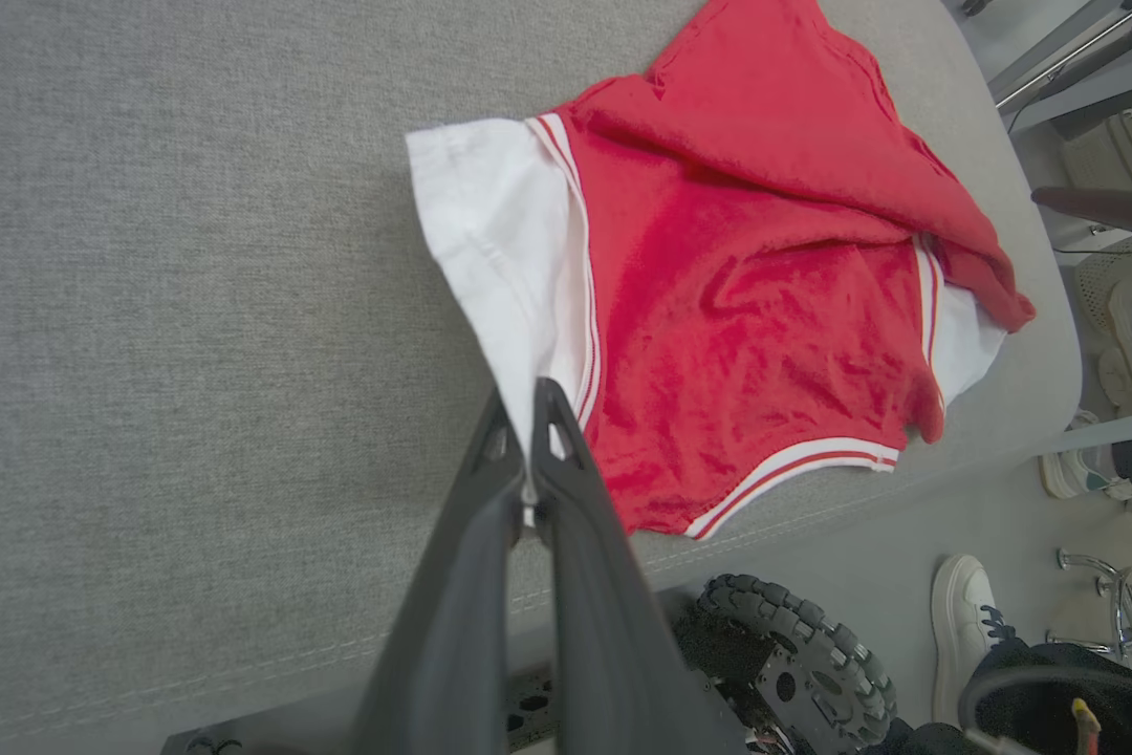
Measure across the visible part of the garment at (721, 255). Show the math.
Physical size ≈ 21.0 cm
Edges: (641, 74), (816, 469)
Size in pixels = √((816 - 641)² + (469 - 74)²) = 432 px
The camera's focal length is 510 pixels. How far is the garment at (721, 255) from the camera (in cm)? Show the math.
Depth = focal length · physical size / size in pixels = 510 · 21.0 / 432 = 24.8 cm
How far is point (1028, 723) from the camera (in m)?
0.612
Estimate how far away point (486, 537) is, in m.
0.069
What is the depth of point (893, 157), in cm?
28.1
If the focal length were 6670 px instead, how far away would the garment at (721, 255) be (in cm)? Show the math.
Depth = focal length · physical size / size in pixels = 6670 · 21.0 / 432 = 324.2 cm
